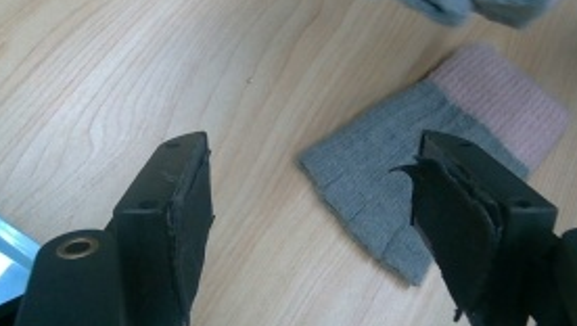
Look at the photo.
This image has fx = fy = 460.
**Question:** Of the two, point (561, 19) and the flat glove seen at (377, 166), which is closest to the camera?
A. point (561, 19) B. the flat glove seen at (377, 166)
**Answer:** B

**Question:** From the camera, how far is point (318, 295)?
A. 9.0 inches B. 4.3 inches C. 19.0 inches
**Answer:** A

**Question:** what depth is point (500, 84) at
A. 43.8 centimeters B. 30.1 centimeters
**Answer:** B

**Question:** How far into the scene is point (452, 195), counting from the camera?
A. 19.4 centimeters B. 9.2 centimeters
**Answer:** B

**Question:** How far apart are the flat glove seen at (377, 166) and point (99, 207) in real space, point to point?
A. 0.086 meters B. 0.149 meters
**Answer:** B

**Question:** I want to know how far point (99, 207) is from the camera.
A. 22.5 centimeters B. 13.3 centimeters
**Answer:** A

